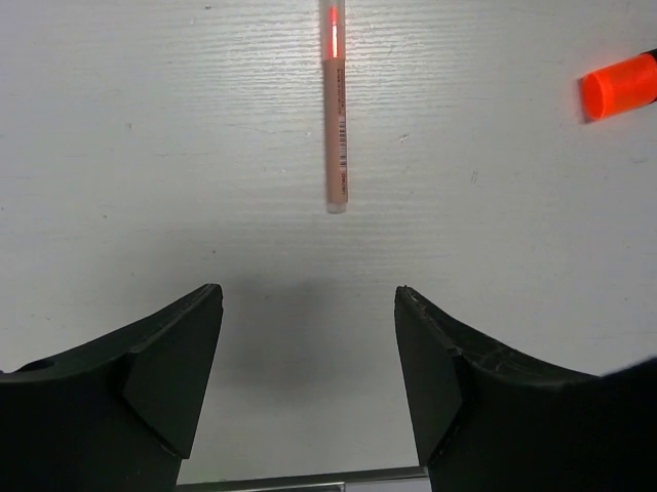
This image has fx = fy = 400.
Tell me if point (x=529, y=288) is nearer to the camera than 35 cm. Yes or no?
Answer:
Yes.
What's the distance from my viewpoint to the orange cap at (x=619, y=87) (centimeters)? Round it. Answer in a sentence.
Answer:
Measured from the camera, the orange cap at (x=619, y=87) is 22 cm away.
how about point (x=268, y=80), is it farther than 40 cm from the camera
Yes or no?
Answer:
No.
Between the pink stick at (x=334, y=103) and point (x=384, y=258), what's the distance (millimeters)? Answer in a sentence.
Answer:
The straight-line distance between the pink stick at (x=334, y=103) and point (x=384, y=258) is 95 mm.
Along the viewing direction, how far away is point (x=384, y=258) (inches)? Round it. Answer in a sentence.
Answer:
Seen from the camera, point (x=384, y=258) lies at a depth of 10 in.
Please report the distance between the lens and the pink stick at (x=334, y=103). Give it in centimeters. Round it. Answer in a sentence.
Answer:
The pink stick at (x=334, y=103) has a depth from the camera of 21 cm.
